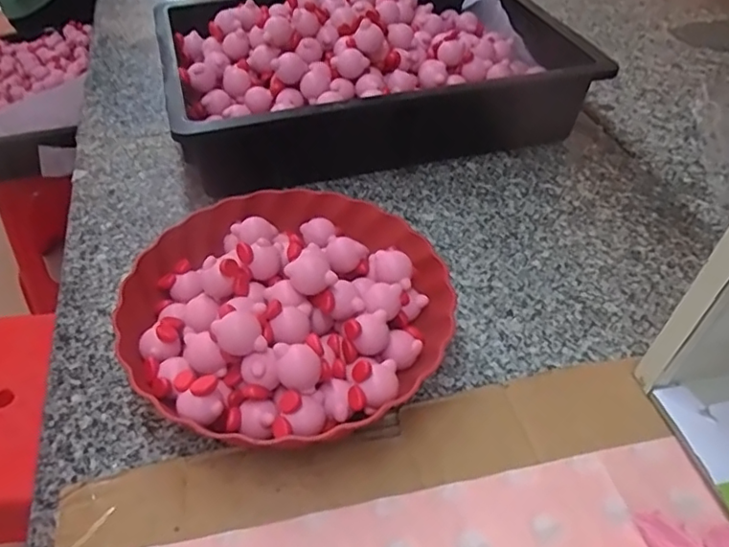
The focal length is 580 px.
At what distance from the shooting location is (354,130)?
1.864 ft

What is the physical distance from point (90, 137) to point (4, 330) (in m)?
0.301

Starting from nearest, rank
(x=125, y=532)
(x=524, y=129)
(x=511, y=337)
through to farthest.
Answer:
1. (x=125, y=532)
2. (x=511, y=337)
3. (x=524, y=129)

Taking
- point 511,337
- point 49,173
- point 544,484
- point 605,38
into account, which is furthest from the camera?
point 49,173

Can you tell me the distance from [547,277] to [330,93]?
26.3 centimetres

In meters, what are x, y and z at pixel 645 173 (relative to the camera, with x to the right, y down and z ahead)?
(0.288, -0.102, 0.626)

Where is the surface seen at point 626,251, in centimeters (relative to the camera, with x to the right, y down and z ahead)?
(23.4, -2.0, 54.3)

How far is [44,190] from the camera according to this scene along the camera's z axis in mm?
1047

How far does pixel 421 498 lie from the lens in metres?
0.367

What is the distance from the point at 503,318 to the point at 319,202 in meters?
0.183

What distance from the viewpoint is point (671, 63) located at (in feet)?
2.600

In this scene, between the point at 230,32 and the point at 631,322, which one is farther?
the point at 230,32

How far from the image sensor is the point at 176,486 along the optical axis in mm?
362

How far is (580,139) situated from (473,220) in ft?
0.619

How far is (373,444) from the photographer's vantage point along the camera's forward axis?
396mm

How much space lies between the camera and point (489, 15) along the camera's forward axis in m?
0.745

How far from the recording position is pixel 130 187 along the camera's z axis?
58.4 centimetres

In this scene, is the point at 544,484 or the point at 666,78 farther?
the point at 666,78

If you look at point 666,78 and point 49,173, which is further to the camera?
point 49,173

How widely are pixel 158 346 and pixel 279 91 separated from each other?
0.957 ft

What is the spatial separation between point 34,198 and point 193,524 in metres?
0.954

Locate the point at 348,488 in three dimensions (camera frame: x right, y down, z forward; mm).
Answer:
(-11, 137, 374)

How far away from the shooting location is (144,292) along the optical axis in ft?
1.437
